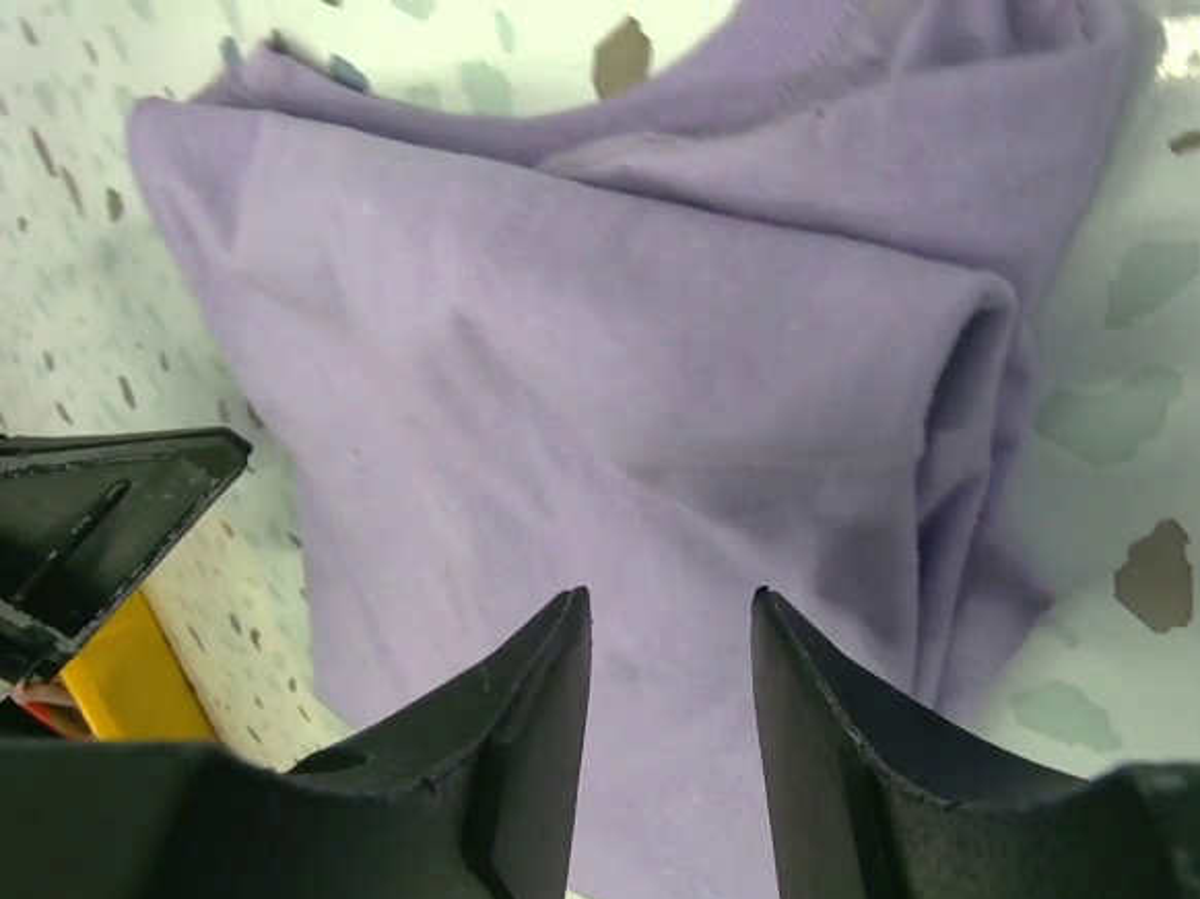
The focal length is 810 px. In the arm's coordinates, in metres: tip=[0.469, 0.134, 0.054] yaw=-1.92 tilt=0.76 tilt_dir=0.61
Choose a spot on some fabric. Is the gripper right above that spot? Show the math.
Fabric: at (675, 345)
Spot straight below the gripper: (745, 550)
Error right in the image: about -0.010 m
Error up in the image: about 0.043 m
Image right, in the arm's axes = (cos(yaw), sin(yaw)) = (cos(-1.92), sin(-1.92)) = (-0.342, -0.940)
Image up, in the arm's axes = (-sin(yaw), cos(yaw)) = (0.940, -0.342)
Move = error right * image right + error up * image up = -0.010 * (-0.342, -0.940) + 0.043 * (0.940, -0.342) = (0.044, -0.005) m
New position = tip + move = (0.469, 0.134) + (0.044, -0.005) = (0.513, 0.129) m
Distance to move = sqrt(0.044^2 + (-0.005)^2) = 0.044 m
Lined up (within 0.02 m)? 0.044 >= 0.02, so no
